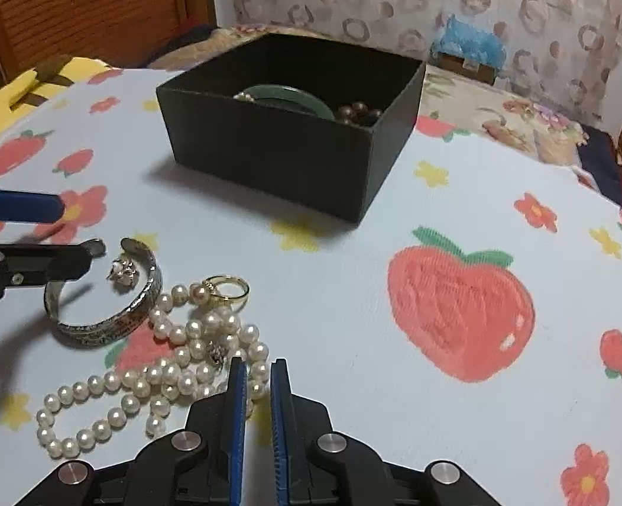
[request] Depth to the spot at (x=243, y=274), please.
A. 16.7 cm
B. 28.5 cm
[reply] A
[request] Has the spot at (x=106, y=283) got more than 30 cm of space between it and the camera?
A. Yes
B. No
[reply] B
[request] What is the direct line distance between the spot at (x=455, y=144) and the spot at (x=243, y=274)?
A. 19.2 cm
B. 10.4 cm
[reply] A
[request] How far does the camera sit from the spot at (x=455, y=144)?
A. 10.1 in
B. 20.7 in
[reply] A
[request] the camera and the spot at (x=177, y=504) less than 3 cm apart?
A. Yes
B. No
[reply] B
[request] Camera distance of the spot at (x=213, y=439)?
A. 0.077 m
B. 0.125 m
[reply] A
